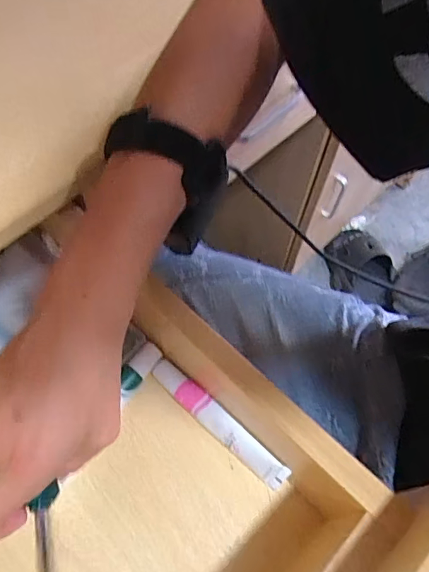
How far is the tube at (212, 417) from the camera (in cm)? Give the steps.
Opposite edges: (156, 365), (283, 483)
Real span ≈ 12.9 cm
Span in the image = √((283 − 156)² + (483 − 365)²) = 173 px
Focal length ≈ 450 px
Distance from the camera = focal length × real span / span in the image = 450 × 12.9 / 173 = 33.6 cm
